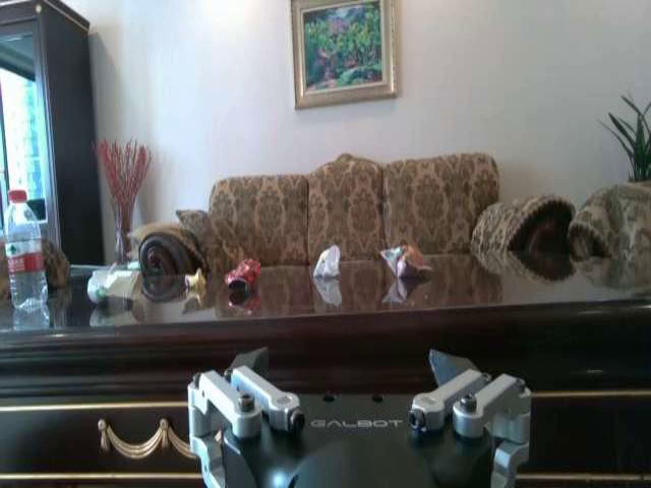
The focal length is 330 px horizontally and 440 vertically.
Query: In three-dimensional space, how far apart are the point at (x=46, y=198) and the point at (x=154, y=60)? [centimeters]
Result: 116 cm
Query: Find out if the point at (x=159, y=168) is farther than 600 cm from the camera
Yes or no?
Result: no
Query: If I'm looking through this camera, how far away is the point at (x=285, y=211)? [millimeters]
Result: 2343 mm
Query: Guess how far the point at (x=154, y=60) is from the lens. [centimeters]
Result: 278 cm
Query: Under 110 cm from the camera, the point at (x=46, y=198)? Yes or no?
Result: no
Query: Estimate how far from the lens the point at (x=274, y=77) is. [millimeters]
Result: 2660 mm
